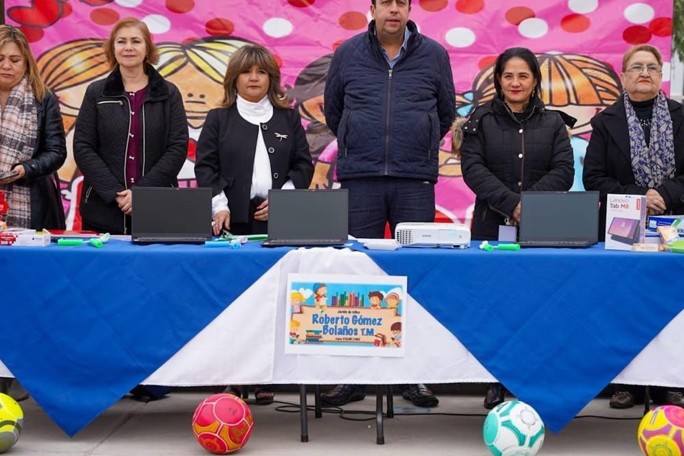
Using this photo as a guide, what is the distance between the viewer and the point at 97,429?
4.30 m

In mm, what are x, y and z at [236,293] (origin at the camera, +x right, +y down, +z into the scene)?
(-402, 250, 3948)

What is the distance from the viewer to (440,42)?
257 inches

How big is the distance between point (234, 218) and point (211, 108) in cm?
202

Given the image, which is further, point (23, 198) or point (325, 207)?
point (23, 198)

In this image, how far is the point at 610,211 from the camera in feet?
13.4

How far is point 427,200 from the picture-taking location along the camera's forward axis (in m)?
4.78

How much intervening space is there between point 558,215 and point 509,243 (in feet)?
0.74

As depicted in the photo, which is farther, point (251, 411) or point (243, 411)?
point (251, 411)

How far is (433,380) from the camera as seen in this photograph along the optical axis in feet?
12.9

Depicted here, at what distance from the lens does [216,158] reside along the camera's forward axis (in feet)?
16.0

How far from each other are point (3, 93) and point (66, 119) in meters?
1.66

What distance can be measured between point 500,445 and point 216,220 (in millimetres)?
1690

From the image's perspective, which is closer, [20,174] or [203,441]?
[203,441]

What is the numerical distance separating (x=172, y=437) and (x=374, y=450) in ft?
2.75

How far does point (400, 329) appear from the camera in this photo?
3.92 metres

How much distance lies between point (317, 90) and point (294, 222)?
2700 mm

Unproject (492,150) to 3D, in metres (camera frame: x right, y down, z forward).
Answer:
(0.69, -0.35, 4.68)

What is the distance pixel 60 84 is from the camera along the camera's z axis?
662 cm

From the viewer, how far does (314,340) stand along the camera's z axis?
3.95 metres

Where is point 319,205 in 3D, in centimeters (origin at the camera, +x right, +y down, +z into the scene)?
(-9, -9, 407)
